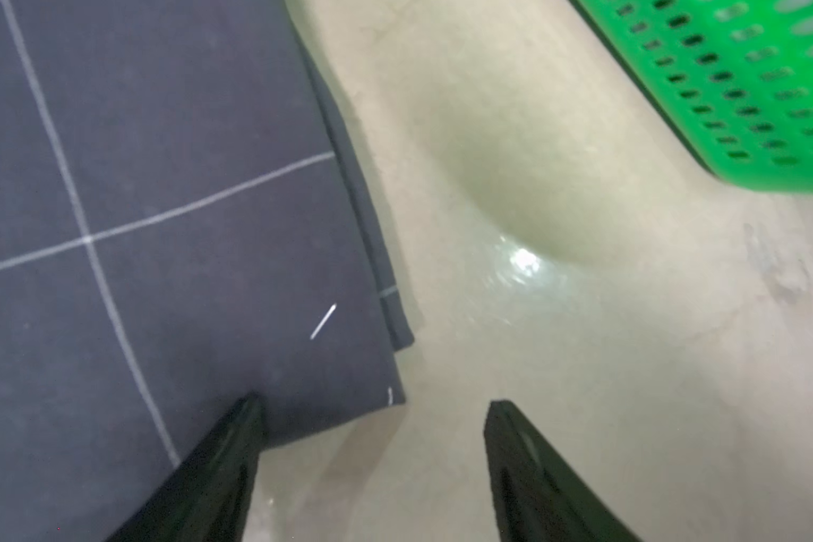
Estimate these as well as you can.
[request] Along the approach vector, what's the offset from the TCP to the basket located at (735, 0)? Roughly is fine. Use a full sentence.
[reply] Measured along the approach axis, the fingertips are short of the basket located at (735, 0) by 5cm.
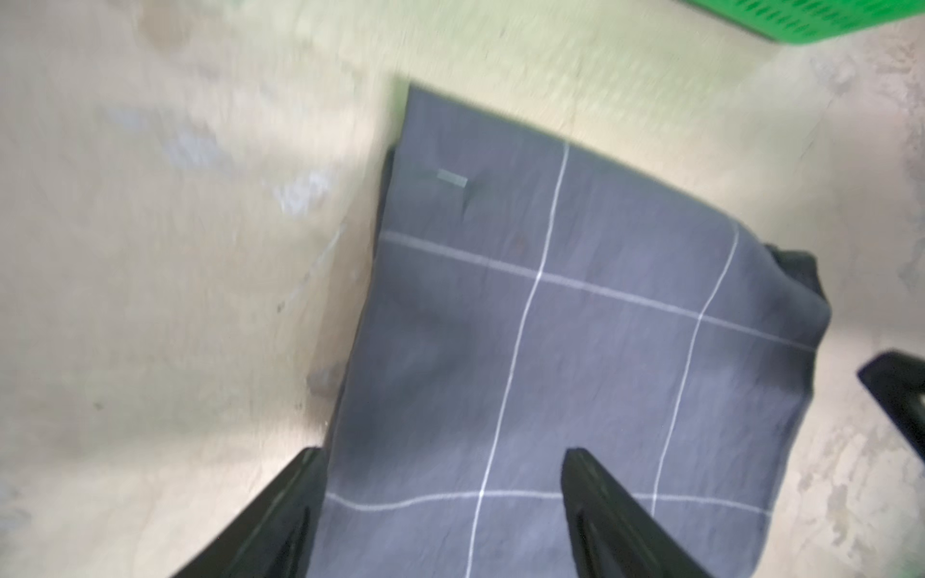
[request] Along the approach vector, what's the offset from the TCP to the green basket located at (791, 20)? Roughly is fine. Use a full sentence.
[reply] Measured along the approach axis, the fingertips are short of the green basket located at (791, 20) by 13cm.
